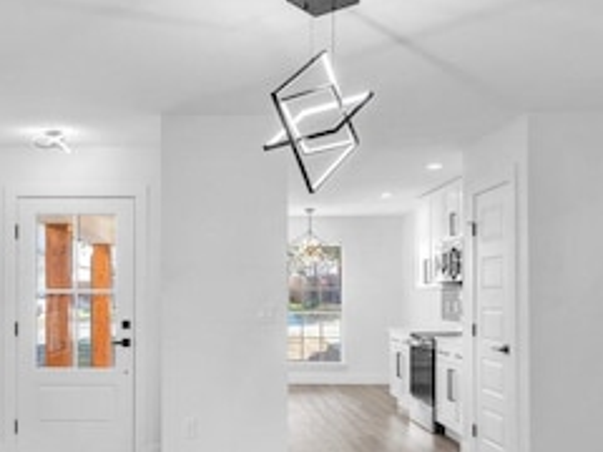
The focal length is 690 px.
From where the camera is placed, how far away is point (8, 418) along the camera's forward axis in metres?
5.11

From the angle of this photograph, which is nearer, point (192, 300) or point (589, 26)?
point (589, 26)

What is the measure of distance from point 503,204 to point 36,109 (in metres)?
3.26

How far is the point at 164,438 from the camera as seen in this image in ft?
14.2

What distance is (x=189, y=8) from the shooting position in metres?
2.94

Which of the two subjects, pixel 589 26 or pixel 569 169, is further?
pixel 569 169

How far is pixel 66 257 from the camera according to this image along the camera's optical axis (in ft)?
17.4

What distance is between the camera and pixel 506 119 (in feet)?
16.5

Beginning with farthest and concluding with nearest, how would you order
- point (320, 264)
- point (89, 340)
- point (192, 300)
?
point (320, 264), point (89, 340), point (192, 300)

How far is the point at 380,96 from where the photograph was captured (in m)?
4.36

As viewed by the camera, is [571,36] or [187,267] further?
[187,267]

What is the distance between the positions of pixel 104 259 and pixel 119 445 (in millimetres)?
1483

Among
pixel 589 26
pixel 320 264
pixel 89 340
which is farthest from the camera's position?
pixel 320 264

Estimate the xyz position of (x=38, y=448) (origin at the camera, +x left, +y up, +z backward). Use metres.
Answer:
(2.09, -1.77, -5.07)

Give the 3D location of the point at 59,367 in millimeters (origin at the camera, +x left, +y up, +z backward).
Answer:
(1945, -1132, -5183)

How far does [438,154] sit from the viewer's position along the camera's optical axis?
6.21 m

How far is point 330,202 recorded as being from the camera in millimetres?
9007

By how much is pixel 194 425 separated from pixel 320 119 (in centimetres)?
222

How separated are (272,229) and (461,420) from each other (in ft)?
9.06

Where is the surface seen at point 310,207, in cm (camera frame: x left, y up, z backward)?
(-5, 21, -946)

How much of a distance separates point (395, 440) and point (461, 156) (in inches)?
104

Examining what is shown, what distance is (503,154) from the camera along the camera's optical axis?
5202 mm

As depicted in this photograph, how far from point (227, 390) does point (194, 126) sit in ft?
5.72
